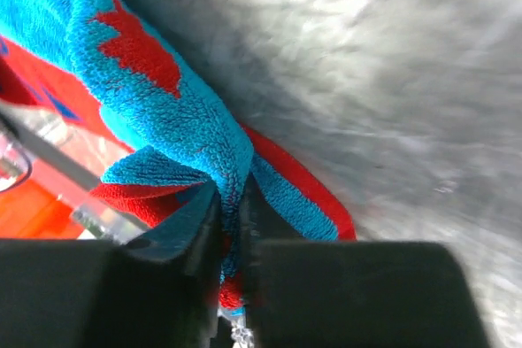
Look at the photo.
Prompt: Give the lateral move that would center the gripper on the towel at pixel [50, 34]. In cm, please.
Response: left: 7.8 cm

Prompt: Please report the distance between the lens and the towel. In cm, please.
Response: about 14.6 cm

